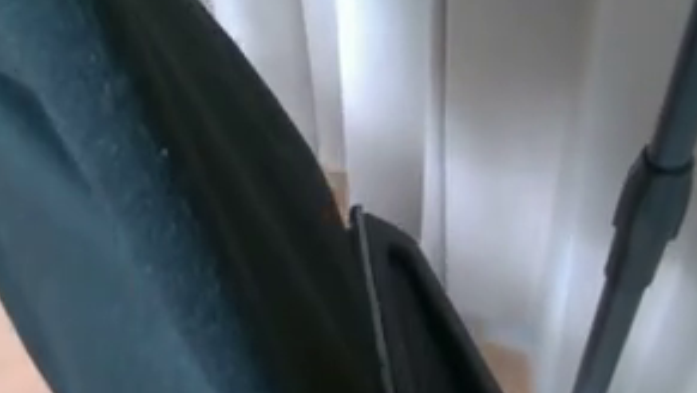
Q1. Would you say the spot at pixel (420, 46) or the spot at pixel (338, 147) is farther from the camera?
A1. The spot at pixel (338, 147) is the more distant one.

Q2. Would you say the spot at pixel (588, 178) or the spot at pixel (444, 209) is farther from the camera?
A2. The spot at pixel (444, 209) is the more distant one.

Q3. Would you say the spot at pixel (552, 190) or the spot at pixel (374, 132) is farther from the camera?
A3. The spot at pixel (374, 132) is the more distant one.

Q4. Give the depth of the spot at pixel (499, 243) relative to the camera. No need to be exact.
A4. That's 118 cm.

